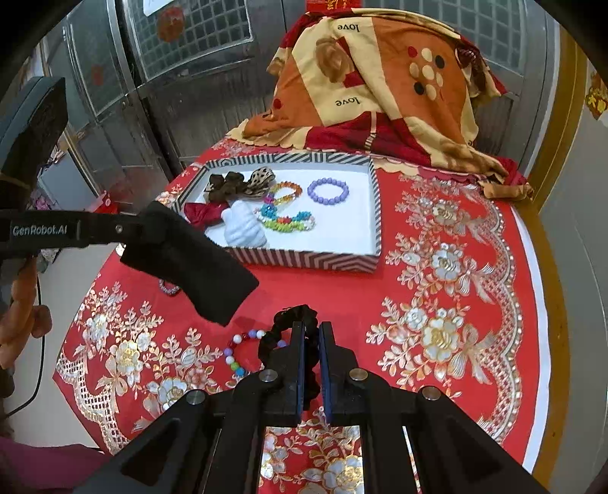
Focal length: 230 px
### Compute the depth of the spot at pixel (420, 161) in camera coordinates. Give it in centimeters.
approx. 40.7 cm

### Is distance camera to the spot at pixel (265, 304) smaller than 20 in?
yep

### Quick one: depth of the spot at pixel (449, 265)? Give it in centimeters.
approx. 27.6 cm

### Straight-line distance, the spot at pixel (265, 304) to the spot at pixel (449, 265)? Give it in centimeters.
approx. 24.6 cm

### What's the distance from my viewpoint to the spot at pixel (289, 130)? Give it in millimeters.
approx. 481 mm

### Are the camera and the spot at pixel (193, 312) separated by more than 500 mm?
nope

